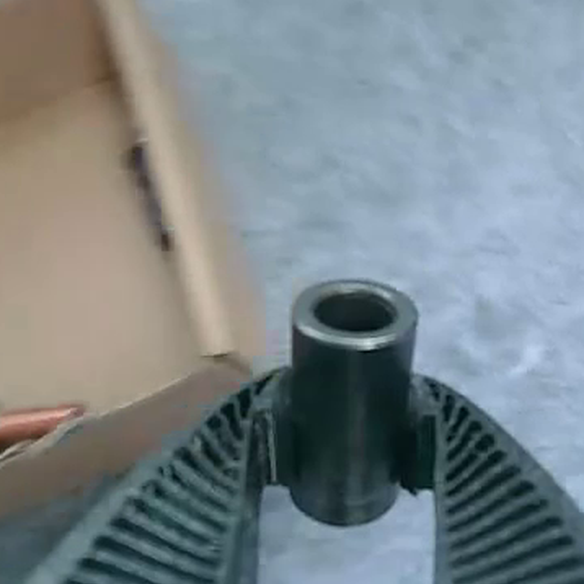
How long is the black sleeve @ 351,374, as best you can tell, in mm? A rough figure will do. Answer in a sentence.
The true length of the black sleeve @ 351,374, not its pixel size, is 38 mm.
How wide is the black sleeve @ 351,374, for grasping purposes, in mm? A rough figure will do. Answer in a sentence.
The physical width of the black sleeve @ 351,374 comes out to 20 mm.
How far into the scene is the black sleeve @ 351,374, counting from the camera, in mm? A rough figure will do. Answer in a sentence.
The range from the camera to the black sleeve @ 351,374 is 104 mm.
